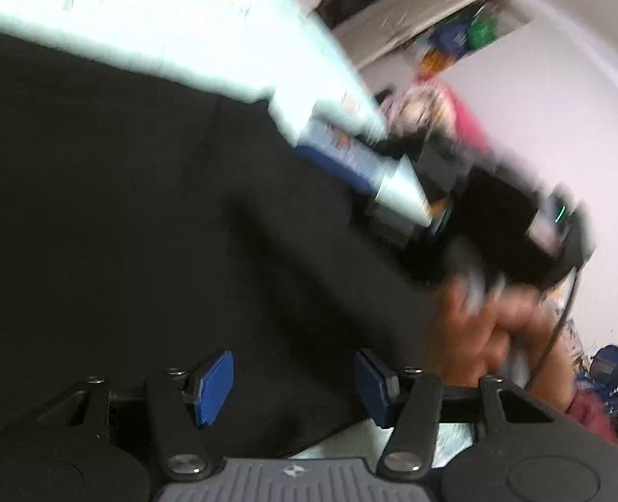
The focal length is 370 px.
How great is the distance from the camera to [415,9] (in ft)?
8.40

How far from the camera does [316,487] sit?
5.9cm

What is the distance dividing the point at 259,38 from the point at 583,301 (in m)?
2.06

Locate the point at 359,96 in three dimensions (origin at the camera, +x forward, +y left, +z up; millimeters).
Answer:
(1170, -176, 525)

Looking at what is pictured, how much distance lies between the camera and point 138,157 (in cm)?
19.8

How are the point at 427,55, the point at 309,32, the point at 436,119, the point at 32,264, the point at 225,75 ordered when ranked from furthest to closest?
1. the point at 427,55
2. the point at 436,119
3. the point at 309,32
4. the point at 225,75
5. the point at 32,264

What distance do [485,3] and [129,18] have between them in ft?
10.83

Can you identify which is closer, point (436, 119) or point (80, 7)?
point (80, 7)

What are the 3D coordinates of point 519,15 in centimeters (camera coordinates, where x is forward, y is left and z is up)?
(224.6, -178.9, 199.8)

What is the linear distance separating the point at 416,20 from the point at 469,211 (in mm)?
2993

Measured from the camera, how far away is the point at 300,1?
2.16 meters

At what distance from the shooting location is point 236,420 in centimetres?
17.4

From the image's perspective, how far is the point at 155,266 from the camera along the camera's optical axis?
0.18m

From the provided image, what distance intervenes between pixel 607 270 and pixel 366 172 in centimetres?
216.4

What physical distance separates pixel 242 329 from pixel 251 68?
372 millimetres

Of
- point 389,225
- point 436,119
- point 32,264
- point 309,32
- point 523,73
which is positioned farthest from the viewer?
point 523,73

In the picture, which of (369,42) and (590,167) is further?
(369,42)

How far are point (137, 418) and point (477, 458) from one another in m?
0.09

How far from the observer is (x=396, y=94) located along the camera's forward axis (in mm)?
1867

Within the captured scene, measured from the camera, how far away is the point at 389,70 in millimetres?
2783

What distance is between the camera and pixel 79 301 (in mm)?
133

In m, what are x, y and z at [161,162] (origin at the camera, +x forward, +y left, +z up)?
(0.213, 0.092, 0.056)

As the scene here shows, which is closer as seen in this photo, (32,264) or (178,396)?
(178,396)
